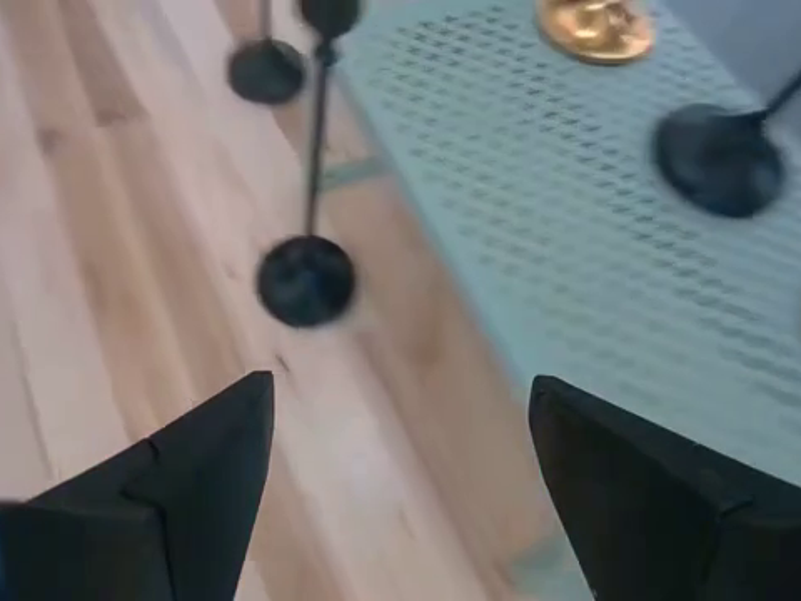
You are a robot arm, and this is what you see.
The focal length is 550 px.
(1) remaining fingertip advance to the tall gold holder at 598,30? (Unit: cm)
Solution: 24 centimeters
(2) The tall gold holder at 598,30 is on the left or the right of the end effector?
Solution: right
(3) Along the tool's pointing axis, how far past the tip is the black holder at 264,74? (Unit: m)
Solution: 0.38 meters
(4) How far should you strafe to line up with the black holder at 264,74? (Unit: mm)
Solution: left 82 millimeters
